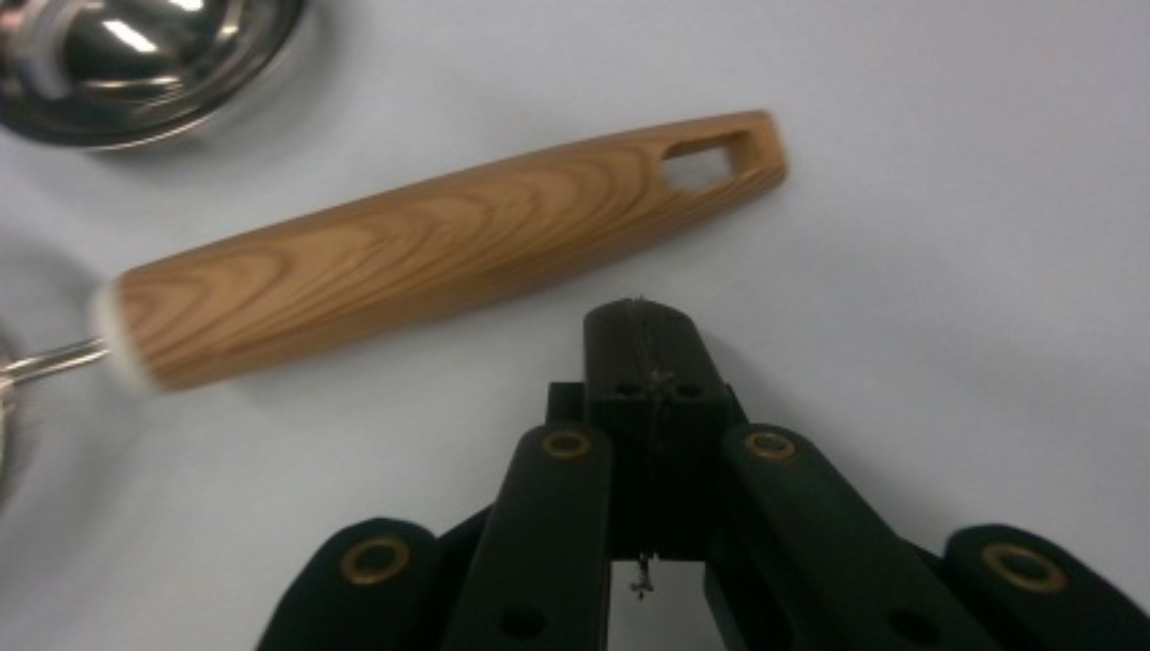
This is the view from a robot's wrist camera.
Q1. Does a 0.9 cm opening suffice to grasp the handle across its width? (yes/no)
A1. No

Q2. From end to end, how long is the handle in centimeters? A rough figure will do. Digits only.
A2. 12

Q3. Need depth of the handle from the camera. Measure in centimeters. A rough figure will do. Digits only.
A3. 9

